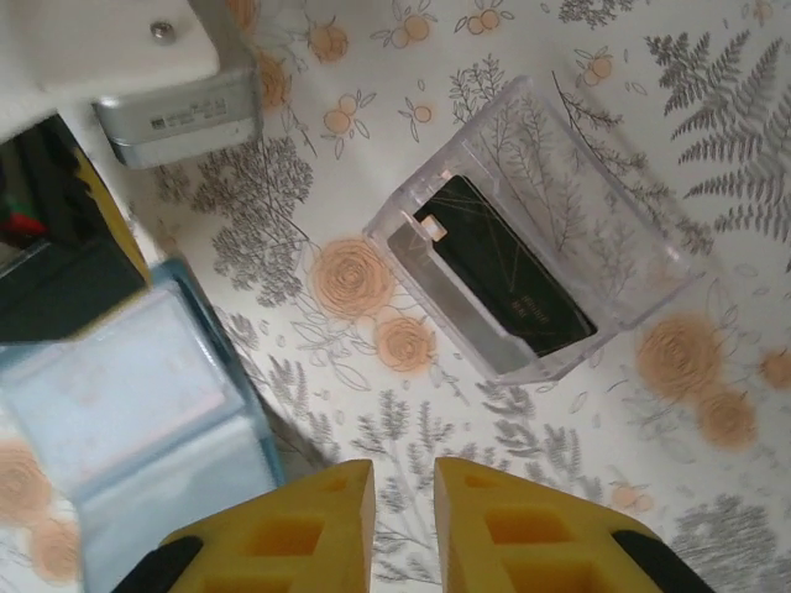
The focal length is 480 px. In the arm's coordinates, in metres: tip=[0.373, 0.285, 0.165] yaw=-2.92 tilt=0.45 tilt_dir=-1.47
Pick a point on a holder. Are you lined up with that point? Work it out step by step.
Holder: at (124, 420)
Spot straight below the gripper: (383, 369)
Offset right in the image ≈ -0.124 m
Offset up in the image ≈ -0.021 m
Image right, in the arm's axes = (cos(yaw), sin(yaw)) = (cos(-2.92), sin(-2.92)) = (-0.976, -0.220)
Image up, in the arm's axes = (-sin(yaw), cos(yaw)) = (0.220, -0.976)
Move = offset right × image right + offset up × image up = -0.124 × (-0.976, -0.220) + (-0.021) × (0.220, -0.976) = (0.116, 0.048) m
New position = tip + move = (0.373, 0.285) + (0.116, 0.048) = (0.489, 0.333) m
Distance to move = √(0.116² + 0.048²) = 0.126 m
Lined up (within 0.02 m)? 0.126 ≥ 0.02, so no
